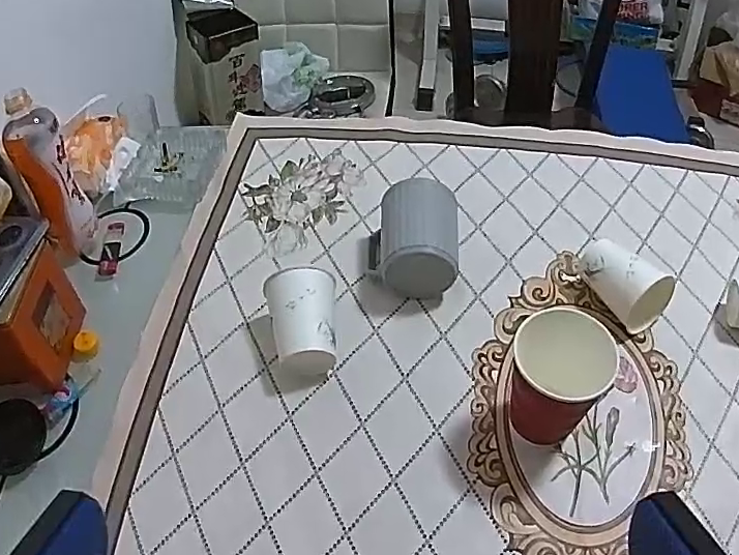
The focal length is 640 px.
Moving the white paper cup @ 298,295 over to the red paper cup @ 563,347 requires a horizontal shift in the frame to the right.
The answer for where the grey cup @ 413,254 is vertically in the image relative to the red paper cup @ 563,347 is up.
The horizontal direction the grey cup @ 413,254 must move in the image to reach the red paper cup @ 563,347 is right.
